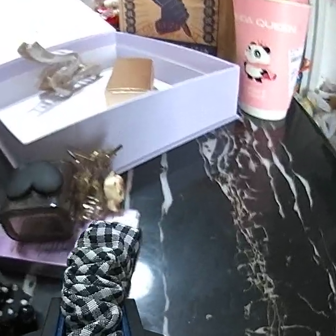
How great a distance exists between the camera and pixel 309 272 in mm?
179

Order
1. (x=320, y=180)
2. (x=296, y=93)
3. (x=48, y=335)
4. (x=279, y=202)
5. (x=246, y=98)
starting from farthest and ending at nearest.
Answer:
(x=296, y=93) > (x=246, y=98) > (x=320, y=180) > (x=279, y=202) > (x=48, y=335)

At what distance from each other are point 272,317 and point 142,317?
2.97 inches

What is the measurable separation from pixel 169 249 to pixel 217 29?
0.962 feet

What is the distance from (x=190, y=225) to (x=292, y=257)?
0.244 feet

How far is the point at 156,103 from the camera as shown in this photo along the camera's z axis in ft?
0.798

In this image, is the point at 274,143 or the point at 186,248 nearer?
the point at 186,248

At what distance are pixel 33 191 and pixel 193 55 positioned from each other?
24.9cm

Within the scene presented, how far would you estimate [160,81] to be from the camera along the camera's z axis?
39.4 cm

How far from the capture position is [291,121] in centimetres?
33.3

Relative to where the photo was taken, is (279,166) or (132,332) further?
(279,166)

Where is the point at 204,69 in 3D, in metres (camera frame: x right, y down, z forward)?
(0.044, -0.109, 0.333)

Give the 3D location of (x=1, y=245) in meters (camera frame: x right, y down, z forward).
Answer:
(-0.104, 0.047, 0.169)

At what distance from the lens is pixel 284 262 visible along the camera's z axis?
0.609 ft

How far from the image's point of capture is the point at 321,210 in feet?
0.737

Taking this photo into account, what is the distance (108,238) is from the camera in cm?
11.5

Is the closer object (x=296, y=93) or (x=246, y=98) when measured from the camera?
(x=246, y=98)

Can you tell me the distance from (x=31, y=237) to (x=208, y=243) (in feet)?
0.368

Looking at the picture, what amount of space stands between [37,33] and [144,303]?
0.386 m

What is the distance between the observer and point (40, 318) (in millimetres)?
148

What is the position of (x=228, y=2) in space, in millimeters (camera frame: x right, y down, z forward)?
(85, -206, 343)

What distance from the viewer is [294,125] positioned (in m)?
0.327

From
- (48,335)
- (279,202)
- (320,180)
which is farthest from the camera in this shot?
(320,180)
